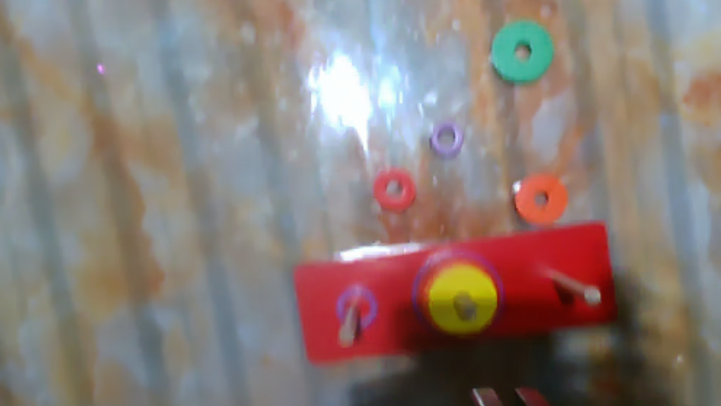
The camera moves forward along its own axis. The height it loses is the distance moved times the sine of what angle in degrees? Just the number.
87

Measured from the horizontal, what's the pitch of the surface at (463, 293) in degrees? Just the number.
8

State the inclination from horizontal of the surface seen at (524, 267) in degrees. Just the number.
2

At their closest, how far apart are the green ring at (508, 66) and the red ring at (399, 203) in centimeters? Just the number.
7.6

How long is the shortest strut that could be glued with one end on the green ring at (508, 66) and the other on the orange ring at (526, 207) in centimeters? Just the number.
5.1

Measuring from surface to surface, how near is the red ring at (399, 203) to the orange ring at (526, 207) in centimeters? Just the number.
5.9

